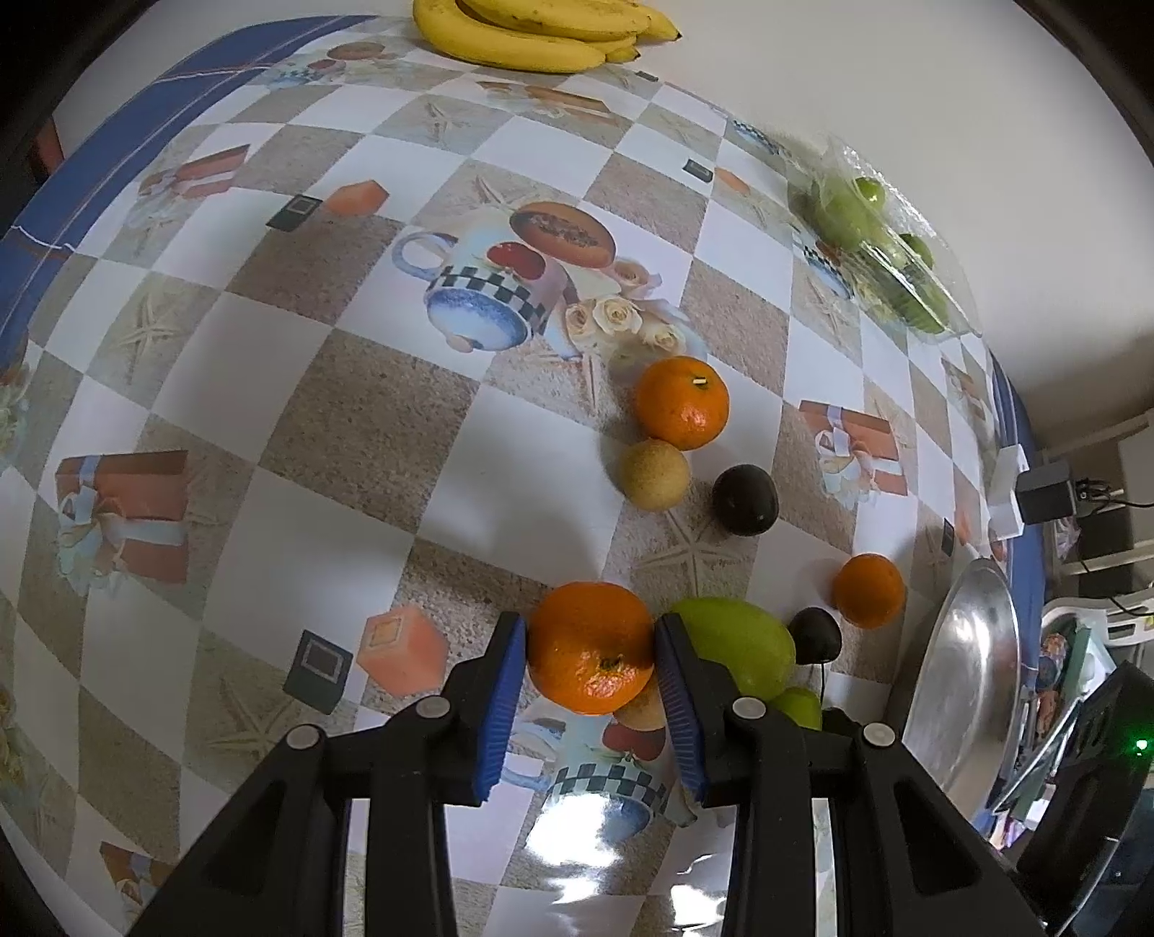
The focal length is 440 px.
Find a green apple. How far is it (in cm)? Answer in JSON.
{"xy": [730, 632], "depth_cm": 13.7}
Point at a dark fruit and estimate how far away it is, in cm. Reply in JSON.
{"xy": [743, 492], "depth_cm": 16.3}
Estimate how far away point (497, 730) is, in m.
0.079
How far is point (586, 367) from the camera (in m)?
0.173
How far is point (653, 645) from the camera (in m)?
0.119
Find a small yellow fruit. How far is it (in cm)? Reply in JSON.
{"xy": [655, 470], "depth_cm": 15.1}
